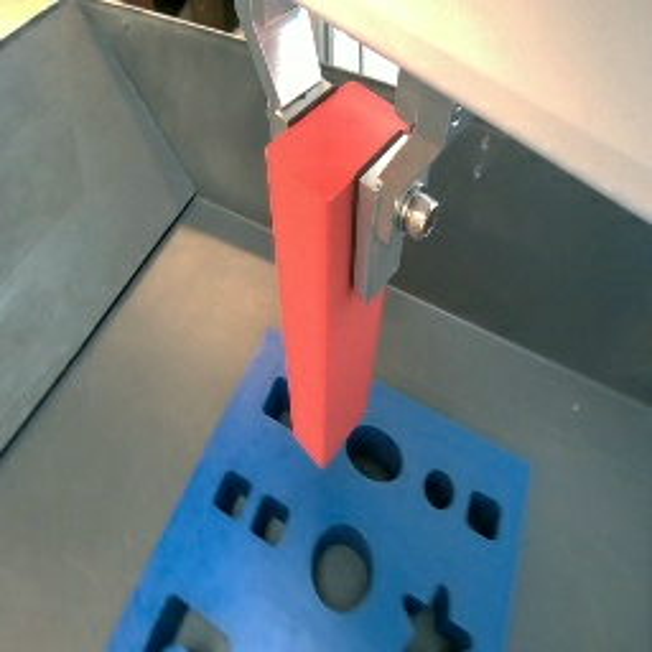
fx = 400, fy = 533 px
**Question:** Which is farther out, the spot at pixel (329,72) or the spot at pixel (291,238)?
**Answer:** the spot at pixel (329,72)

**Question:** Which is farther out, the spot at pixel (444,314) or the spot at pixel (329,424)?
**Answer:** the spot at pixel (444,314)

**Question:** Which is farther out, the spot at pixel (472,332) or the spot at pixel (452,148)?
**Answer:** the spot at pixel (472,332)

